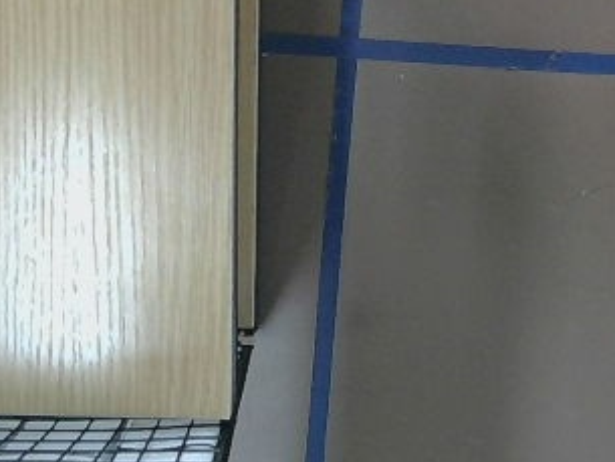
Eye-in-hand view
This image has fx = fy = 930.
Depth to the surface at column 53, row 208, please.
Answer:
about 0.413 m
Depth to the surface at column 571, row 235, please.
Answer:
about 0.481 m
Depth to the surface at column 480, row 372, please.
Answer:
about 0.486 m
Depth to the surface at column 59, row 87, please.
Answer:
about 0.413 m
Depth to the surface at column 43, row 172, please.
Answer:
about 0.408 m
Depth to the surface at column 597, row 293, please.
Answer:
about 0.484 m
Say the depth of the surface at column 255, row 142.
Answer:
about 0.460 m
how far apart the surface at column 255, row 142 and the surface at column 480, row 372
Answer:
about 0.167 m
